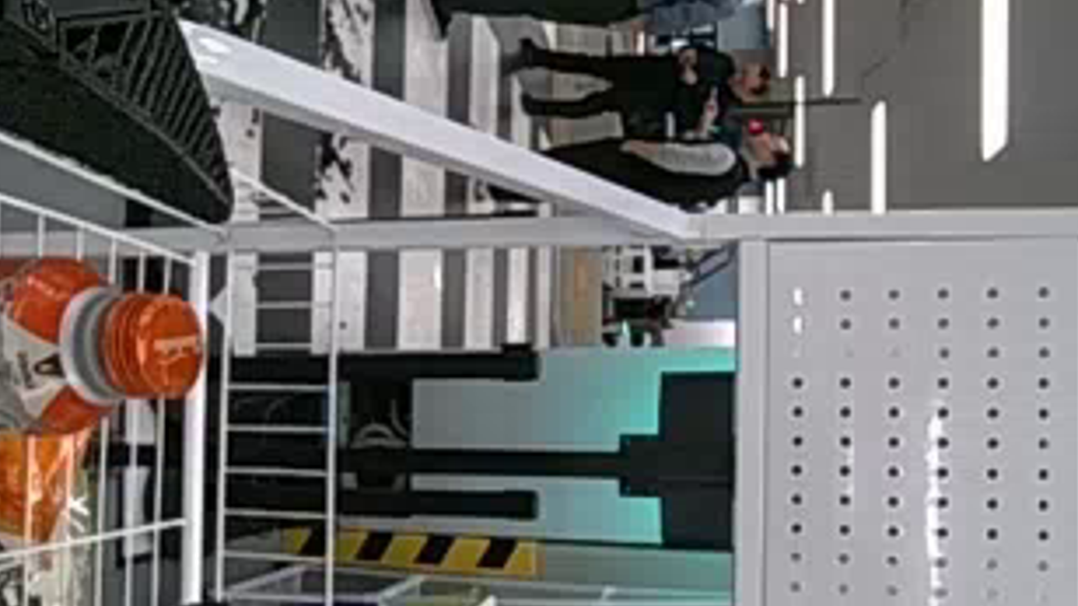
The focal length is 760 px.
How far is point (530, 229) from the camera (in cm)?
46.2
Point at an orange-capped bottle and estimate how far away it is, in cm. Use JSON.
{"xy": [29, 345], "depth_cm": 26.0}
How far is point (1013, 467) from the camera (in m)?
0.397
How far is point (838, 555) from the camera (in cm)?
41.2
